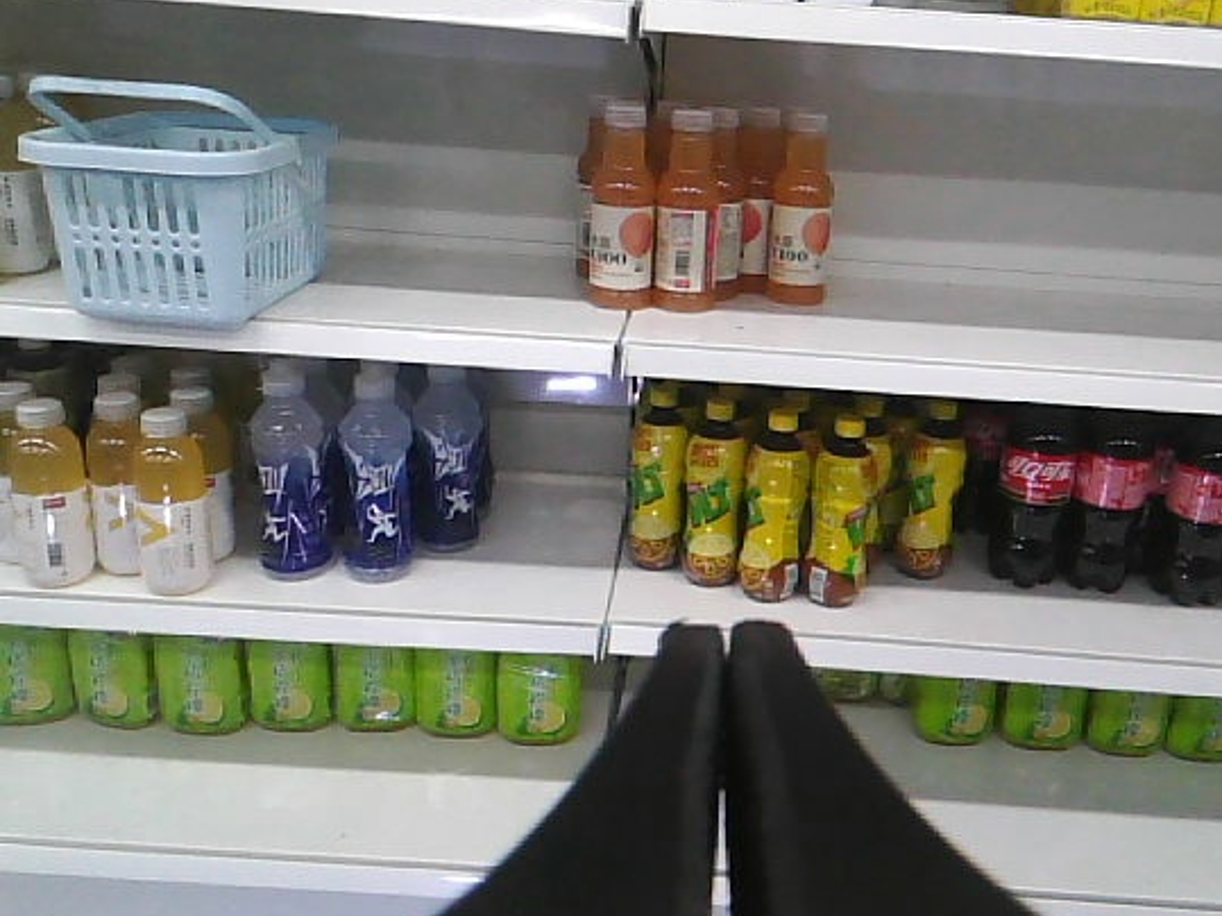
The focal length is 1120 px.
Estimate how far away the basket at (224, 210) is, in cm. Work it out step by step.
Real span ≈ 25.1 cm
Edge pixels: (46, 191), (323, 221)
Apparent span = √((323 - 46)² + (221 - 191)²) = 279 px
Depth = focal length · real span / apparent span = 1120 · 25.1 / 279 = 100.8 cm
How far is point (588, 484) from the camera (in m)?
1.426
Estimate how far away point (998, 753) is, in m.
1.365
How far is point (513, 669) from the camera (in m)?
1.295
